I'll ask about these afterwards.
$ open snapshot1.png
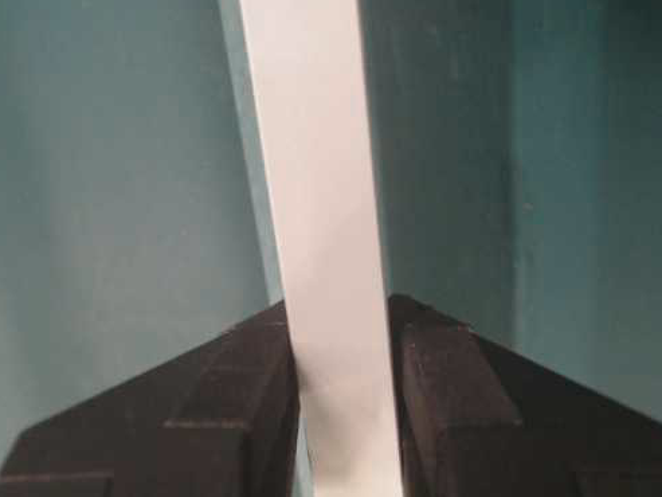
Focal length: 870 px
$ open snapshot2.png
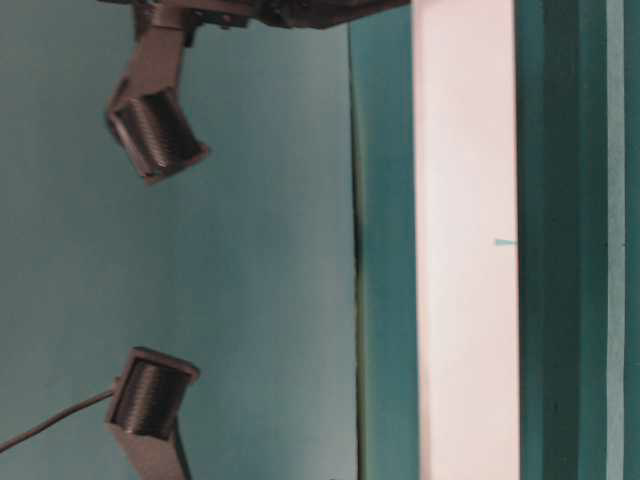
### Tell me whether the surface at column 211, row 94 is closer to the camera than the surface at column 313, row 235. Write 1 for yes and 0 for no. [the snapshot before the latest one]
0

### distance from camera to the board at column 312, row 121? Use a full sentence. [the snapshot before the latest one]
From the lens, the board at column 312, row 121 is about 11.6cm away.

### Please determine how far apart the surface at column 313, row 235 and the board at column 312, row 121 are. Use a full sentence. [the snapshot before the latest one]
The board at column 312, row 121 lies at a distance from the surface at column 313, row 235 of about 1.6cm.

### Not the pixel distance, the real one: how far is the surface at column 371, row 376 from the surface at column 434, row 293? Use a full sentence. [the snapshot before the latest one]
Measured point to point, the surface at column 371, row 376 and the surface at column 434, row 293 are 9.7cm apart.

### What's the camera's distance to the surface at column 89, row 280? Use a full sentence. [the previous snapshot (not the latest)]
The camera sees the surface at column 89, row 280 at a depth of 22.7cm.

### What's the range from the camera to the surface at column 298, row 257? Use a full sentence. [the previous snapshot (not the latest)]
The depth at the surface at column 298, row 257 is 12.4cm.

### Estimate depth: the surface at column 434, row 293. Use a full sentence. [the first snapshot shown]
The camera is separated from the surface at column 434, row 293 by 22.4cm.

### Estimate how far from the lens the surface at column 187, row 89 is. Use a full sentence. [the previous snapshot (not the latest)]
Seen from the camera, the surface at column 187, row 89 lies at a depth of 20.4cm.

